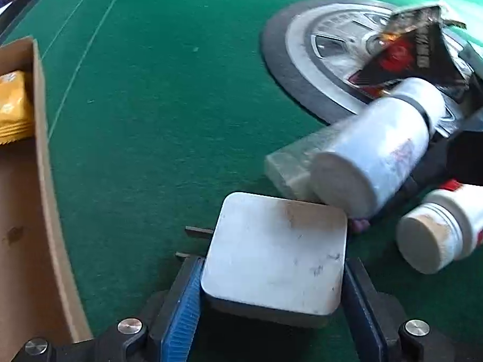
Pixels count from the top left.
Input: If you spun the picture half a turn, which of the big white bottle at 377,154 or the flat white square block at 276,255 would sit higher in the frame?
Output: the flat white square block
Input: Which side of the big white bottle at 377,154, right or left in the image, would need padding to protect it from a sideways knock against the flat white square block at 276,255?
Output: left
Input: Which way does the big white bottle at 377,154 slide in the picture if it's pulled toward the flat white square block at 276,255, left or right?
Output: left
